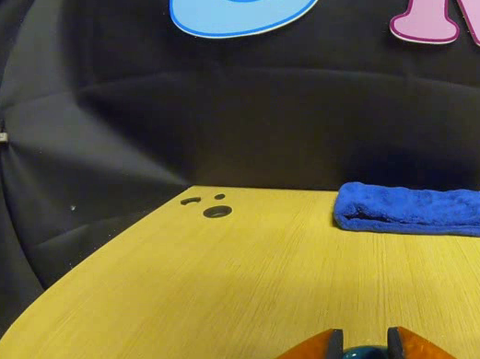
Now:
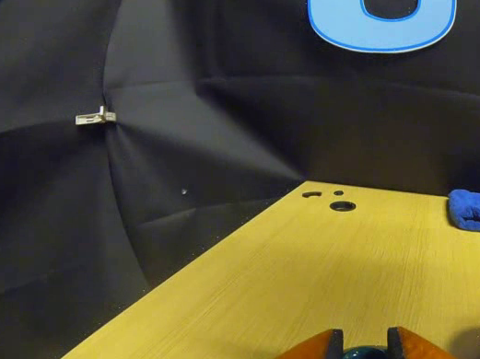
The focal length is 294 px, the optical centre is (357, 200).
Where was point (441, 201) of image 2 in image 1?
[331, 197]
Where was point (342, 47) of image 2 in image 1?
[200, 36]
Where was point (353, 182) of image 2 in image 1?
[239, 183]
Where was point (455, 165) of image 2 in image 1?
[348, 154]
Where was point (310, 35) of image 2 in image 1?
[171, 28]
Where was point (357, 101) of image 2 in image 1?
[222, 94]
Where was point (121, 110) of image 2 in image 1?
[12, 130]
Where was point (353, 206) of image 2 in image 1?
[229, 211]
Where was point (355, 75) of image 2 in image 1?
[218, 65]
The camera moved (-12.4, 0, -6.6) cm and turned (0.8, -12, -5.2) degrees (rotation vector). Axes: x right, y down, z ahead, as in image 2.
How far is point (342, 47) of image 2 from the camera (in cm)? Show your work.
Match in image 1: (200, 36)
Lens distortion: too large to triangulate
Depth ≈ 50.6 cm
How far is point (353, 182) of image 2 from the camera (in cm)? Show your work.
Match in image 1: (239, 183)
Lens distortion: too large to triangulate
Depth ≈ 71.1 cm
